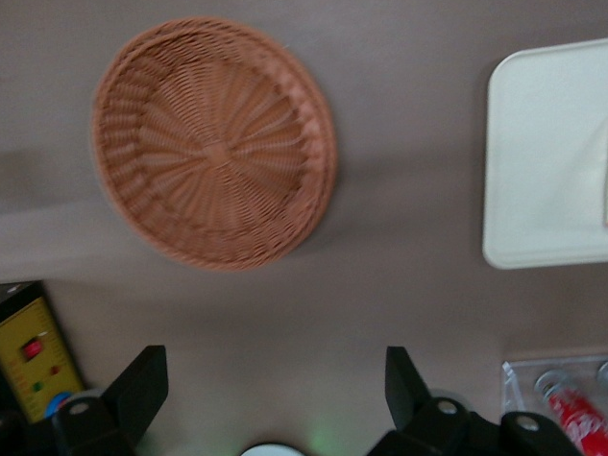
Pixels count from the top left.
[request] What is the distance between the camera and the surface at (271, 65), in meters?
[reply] 0.415 meters
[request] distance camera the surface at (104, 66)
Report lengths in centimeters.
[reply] 46.5 centimeters
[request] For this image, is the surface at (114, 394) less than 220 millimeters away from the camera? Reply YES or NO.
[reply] YES
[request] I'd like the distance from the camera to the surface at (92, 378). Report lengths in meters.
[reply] 0.648 meters
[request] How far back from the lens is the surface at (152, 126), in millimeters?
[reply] 476 millimeters
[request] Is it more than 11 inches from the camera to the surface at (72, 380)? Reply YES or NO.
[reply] YES
